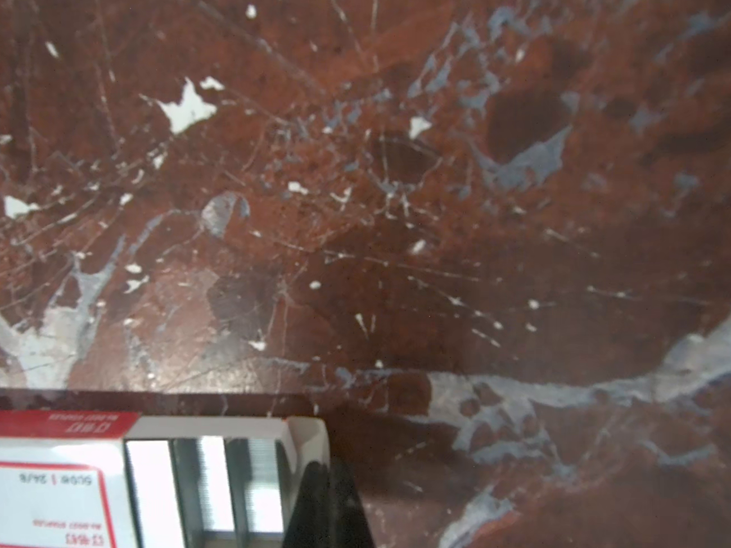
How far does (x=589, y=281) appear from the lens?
0.307 ft

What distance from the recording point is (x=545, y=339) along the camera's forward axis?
96 millimetres

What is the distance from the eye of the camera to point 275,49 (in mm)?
79

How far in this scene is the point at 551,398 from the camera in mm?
100

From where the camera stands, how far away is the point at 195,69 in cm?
7.9

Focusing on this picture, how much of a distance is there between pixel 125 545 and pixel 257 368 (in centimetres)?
5.5

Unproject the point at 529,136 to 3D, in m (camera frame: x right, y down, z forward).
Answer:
(0.035, -0.028, 0.086)

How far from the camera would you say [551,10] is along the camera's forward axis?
80 mm

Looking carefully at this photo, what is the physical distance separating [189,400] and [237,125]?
6.7cm

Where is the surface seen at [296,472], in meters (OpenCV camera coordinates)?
(-0.018, 0.046, 0.095)

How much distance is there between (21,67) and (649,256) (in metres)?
0.148

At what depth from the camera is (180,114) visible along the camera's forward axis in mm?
81

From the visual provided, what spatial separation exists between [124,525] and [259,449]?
0.040 m

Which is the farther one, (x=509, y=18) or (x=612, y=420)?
(x=612, y=420)

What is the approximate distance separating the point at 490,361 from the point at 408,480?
0.037m

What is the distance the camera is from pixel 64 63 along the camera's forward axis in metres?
0.078

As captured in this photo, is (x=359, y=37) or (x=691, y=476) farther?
(x=691, y=476)

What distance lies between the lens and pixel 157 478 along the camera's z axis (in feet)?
0.296

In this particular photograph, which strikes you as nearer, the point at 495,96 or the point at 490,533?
the point at 495,96

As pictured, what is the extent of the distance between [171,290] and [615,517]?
127 millimetres

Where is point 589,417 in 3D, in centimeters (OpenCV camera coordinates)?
(5.4, 3.3, 10.2)
